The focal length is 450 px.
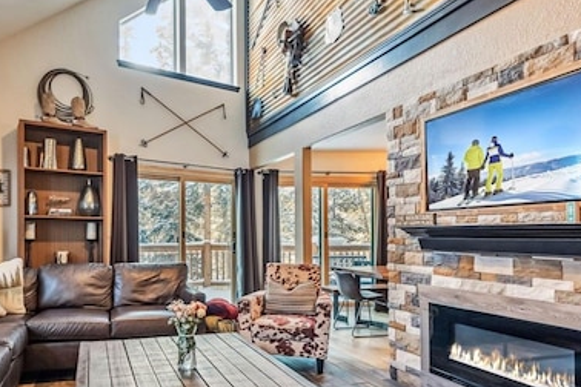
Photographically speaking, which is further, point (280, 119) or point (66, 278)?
point (280, 119)

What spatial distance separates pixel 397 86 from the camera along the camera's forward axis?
12.7 feet

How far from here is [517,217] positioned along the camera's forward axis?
113 inches

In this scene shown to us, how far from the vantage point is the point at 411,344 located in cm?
358

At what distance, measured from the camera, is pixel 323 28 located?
503 cm

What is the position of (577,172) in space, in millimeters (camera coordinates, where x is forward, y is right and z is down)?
(2590, 1417, -95)

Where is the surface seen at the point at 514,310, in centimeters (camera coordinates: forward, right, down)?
(288, 127, 70)

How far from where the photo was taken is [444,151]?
3357 millimetres

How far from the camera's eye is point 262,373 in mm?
2342

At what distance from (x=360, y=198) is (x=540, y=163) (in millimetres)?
4895

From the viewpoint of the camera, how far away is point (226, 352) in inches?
108

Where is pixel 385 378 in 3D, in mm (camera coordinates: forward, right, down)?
(3787, 740, 1518)

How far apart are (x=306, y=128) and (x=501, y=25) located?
2.52m

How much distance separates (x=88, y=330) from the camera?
11.1 ft

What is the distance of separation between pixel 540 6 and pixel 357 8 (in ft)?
6.24

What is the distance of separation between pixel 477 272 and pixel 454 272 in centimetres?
18

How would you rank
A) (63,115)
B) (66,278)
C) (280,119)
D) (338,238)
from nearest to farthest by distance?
(66,278) → (63,115) → (280,119) → (338,238)

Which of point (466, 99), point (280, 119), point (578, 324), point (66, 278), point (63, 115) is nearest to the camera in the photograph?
point (578, 324)

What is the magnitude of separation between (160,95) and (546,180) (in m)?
4.58

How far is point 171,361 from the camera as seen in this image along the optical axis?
8.23ft

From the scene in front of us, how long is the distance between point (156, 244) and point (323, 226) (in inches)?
110

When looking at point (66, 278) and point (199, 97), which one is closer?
point (66, 278)

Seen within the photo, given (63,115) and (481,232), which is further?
(63,115)
